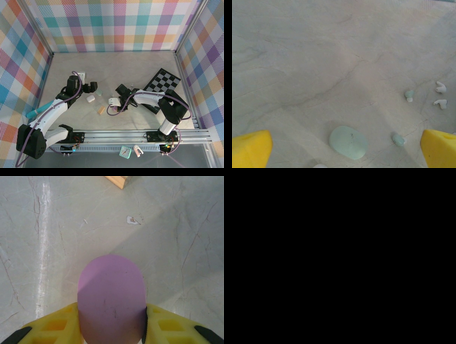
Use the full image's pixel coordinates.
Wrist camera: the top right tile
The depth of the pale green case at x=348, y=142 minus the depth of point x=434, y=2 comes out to -13.6in.
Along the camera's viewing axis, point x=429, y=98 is 13.3in out.
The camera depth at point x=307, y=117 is 9.7in.
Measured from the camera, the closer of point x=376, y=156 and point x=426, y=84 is point x=376, y=156.
